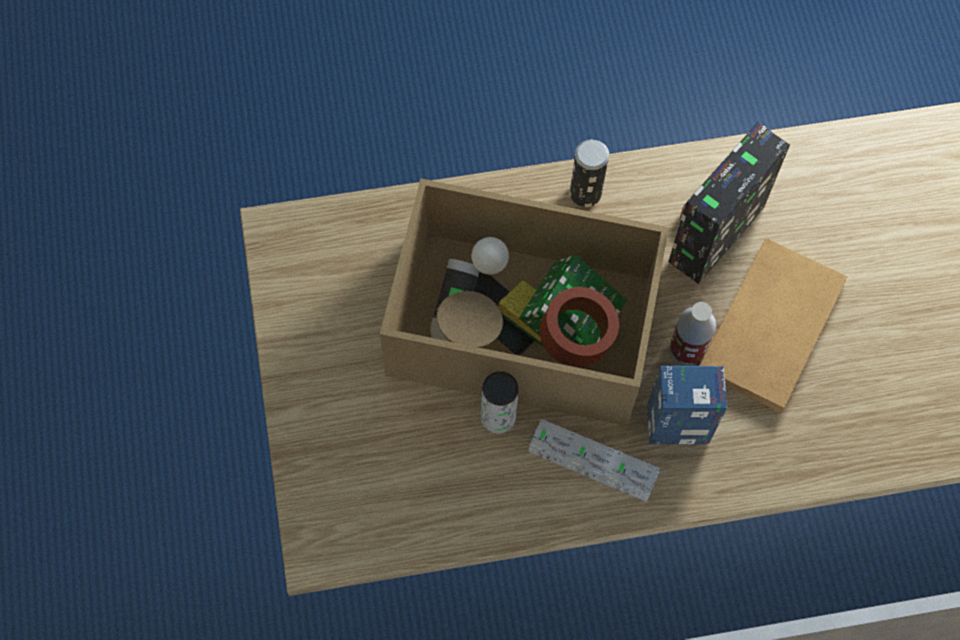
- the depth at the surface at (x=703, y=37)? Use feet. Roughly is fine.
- 11 feet
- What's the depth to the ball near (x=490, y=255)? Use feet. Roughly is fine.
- 7 feet
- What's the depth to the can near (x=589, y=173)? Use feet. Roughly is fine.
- 7 feet
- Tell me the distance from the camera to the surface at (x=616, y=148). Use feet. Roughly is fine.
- 11 feet
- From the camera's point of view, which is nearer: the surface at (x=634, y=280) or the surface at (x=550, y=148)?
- the surface at (x=634, y=280)
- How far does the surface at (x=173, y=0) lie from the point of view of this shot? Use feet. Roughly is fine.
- 11 feet
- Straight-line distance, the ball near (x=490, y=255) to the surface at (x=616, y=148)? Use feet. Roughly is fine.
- 4 feet
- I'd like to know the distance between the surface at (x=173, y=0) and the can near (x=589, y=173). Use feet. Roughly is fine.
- 5 feet
